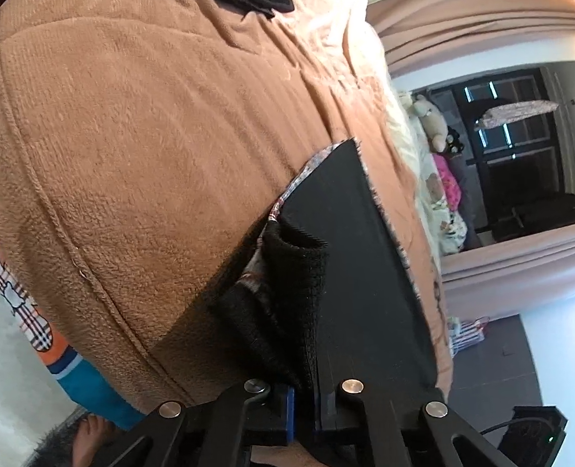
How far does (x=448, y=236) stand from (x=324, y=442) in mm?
1955

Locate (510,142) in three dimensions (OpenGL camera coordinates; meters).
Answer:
(2.058, 0.921, -1.821)

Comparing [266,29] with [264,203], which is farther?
[266,29]

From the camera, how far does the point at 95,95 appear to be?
0.242 feet

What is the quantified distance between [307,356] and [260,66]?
0.768 ft

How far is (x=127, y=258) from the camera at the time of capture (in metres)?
0.081

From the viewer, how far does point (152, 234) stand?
0.089 m

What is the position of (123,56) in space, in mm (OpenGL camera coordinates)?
(-73, 80, -86)

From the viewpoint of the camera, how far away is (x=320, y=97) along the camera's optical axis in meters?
0.317

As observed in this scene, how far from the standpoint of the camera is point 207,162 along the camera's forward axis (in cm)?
12.1

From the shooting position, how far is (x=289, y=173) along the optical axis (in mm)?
192

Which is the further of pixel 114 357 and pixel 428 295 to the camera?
pixel 428 295

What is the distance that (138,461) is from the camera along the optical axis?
4.3 centimetres

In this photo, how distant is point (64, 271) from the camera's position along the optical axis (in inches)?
2.63

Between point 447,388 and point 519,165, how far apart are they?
233.2cm

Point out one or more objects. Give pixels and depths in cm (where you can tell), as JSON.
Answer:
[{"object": "blanket", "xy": [120, 153], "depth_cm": 8.2}, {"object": "pants", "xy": [293, 290], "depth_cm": 8.4}, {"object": "window", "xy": [514, 148]}]

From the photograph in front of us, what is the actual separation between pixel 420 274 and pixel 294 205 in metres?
0.589

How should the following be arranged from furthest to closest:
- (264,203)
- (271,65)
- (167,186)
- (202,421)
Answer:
(271,65) → (264,203) → (167,186) → (202,421)
